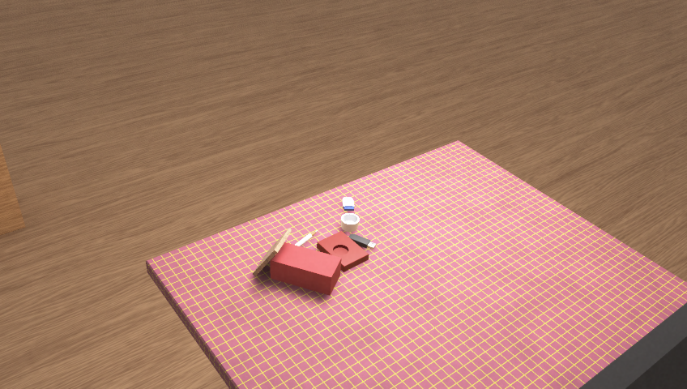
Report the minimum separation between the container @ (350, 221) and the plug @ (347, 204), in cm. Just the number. 2.9
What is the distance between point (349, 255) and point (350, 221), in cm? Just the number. 10.4
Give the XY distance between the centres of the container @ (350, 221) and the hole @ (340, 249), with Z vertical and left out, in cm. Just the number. 8.2
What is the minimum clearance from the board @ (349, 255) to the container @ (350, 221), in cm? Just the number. 1.6
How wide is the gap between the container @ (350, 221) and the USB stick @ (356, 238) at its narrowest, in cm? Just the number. 1.4
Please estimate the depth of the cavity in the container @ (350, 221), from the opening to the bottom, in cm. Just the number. 1.4
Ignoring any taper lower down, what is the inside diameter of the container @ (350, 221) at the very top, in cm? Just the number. 2.7
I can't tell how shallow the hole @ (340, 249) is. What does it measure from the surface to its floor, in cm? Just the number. 0.7
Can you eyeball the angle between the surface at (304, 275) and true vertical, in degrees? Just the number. 0
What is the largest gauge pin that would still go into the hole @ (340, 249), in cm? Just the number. 2.7
